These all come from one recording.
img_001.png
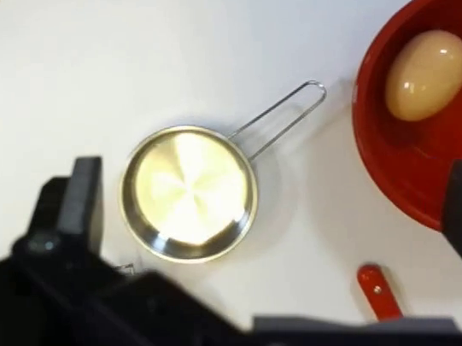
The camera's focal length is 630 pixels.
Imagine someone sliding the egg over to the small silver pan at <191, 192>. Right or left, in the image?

left

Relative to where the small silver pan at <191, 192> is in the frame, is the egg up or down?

up

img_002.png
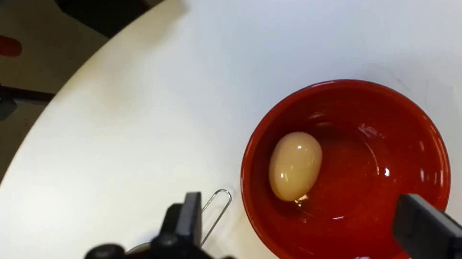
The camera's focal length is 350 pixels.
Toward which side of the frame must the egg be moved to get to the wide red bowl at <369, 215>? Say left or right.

right

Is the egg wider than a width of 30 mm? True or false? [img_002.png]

true

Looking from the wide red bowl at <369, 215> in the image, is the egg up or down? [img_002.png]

up

